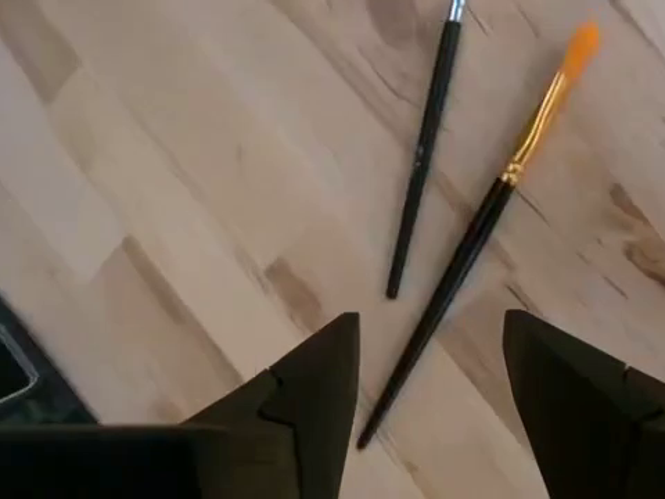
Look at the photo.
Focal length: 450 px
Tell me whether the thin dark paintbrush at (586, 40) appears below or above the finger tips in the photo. The thin dark paintbrush at (586, 40) appears above the finger tips in the photo.
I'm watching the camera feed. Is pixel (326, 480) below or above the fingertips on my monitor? In the frame, pixel (326, 480) is below the fingertips.
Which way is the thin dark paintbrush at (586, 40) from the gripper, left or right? It's right for the thin dark paintbrush at (586, 40).
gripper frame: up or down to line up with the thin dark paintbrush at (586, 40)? Move the gripper up.
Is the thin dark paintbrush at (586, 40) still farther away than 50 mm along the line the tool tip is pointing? yes
